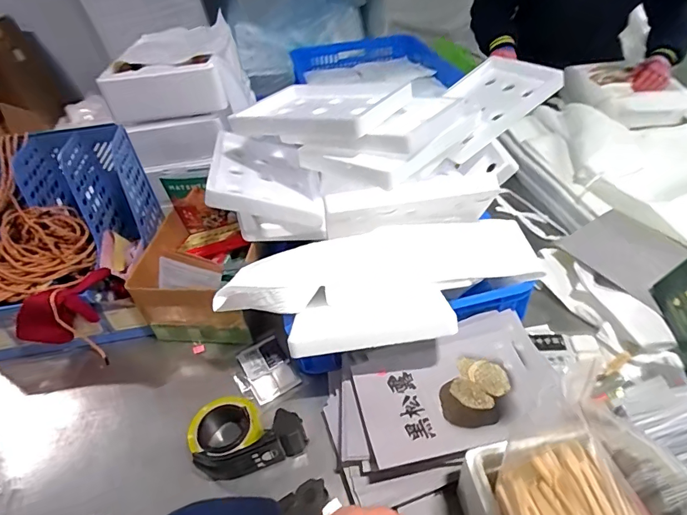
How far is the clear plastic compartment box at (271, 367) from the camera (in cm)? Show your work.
Edge pixels: (247, 348), (278, 398)
True size ≈ 10.1 cm
Size in pixels = √((278 − 247)² + (398 − 348)²) = 59 px
Focal length ≈ 430 px
Distance from the camera = focal length × true size / size in pixels = 430 × 10.1 / 59 = 73.6 cm
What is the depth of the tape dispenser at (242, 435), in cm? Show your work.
Edge pixels: (186, 439), (308, 439)
True size ≈ 17.9 cm
Size in pixels = 308 − 186 = 122 px
Distance from the camera = focal length × true size / size in pixels = 430 × 17.9 / 122 = 63.1 cm
